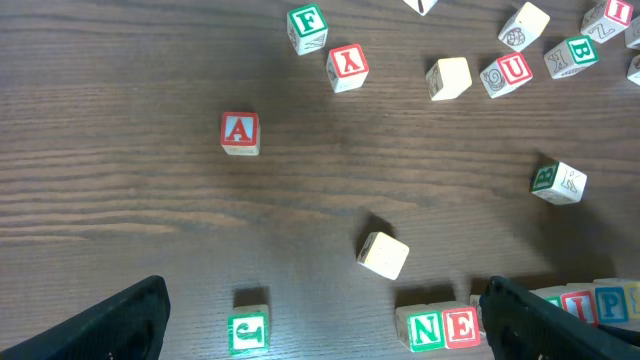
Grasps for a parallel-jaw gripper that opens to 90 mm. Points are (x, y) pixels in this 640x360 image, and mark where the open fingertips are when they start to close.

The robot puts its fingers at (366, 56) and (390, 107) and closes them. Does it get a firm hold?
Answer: No

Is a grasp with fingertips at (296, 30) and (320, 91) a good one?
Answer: No

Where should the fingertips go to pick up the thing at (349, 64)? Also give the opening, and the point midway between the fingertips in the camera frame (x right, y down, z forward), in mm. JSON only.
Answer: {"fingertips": [[339, 45], [357, 102]], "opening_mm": 63, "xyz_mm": [26, -106, 322]}

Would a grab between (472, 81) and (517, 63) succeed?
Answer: Yes

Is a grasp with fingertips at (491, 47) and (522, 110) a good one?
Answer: Yes

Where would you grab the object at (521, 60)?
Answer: [[484, 48], [515, 115]]

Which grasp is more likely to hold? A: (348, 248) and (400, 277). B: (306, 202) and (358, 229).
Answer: A

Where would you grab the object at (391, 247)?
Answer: [[352, 241], [404, 268]]

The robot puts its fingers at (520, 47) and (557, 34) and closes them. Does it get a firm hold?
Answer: No

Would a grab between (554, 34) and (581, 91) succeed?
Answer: Yes

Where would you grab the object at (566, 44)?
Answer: [[554, 33], [574, 93]]

